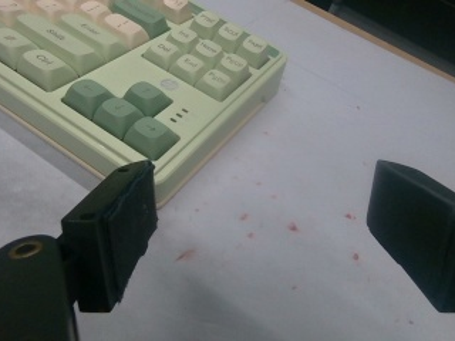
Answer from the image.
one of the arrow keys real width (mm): 17
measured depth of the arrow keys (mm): 144
